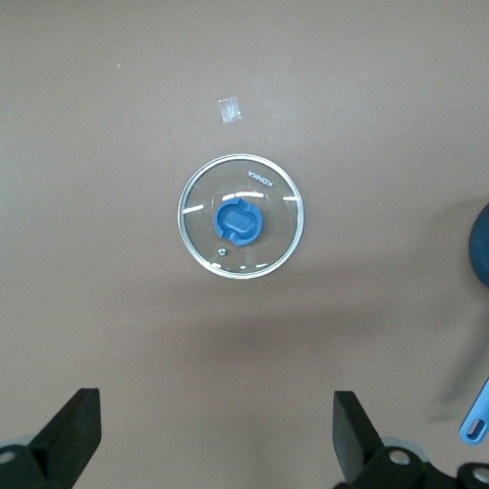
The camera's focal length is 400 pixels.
With respect to the gripper tips, the lateral displacement of the lid at 241,208 is 7 millimeters to the right.
From where the picture was taken, the lid at 241,208 is about 523 millimeters away.
To be aimed dead at the lid at 241,208, I should move in my camera view up.
